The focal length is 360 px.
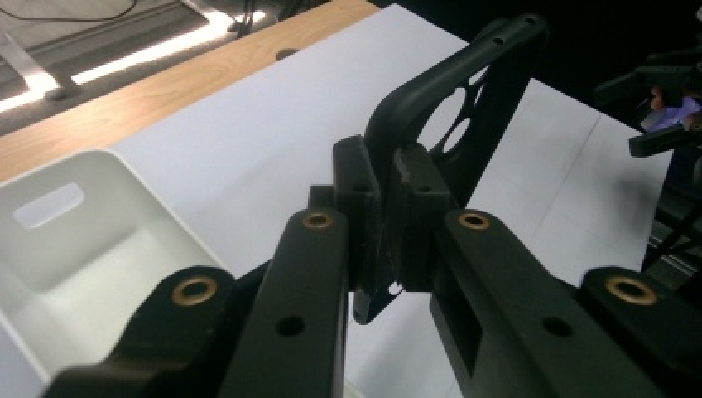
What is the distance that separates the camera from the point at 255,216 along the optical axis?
345 millimetres

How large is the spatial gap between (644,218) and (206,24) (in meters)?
1.841

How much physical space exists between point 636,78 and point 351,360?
42.4 centimetres

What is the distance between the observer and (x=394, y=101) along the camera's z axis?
0.105 metres

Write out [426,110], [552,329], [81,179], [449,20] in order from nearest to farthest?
[552,329] < [426,110] < [81,179] < [449,20]

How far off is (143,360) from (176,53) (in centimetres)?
176.4

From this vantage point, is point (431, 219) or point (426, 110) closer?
point (431, 219)

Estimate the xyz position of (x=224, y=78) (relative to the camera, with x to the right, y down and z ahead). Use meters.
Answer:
(-0.173, -0.164, 0.488)

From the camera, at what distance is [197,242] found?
21.9 centimetres

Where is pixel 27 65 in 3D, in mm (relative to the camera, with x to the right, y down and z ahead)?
(-1190, -491, 1313)

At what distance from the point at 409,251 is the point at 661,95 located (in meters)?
0.454

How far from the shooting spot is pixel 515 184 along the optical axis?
0.430 m

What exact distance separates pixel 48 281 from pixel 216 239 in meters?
0.123

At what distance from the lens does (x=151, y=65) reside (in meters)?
1.452

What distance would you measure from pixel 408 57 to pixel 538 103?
0.210 metres

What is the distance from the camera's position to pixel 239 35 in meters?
1.661

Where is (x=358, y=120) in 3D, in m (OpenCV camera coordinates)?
(0.009, -0.099, 0.451)

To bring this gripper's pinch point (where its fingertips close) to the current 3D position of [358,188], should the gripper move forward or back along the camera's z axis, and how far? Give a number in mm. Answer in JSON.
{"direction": "back", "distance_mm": 18}

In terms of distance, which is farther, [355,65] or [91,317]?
[355,65]

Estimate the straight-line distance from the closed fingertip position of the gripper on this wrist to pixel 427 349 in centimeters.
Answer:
23.6

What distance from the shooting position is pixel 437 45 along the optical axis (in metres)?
0.591

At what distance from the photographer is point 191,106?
1.372 ft

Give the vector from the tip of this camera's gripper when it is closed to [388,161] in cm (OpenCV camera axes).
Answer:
(0.6, -0.7, 0.1)

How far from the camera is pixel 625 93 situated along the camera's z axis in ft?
1.344

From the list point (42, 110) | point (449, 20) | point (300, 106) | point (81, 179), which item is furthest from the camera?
point (42, 110)

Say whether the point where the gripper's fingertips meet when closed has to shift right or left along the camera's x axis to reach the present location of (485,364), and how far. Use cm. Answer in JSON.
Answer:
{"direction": "right", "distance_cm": 1.9}
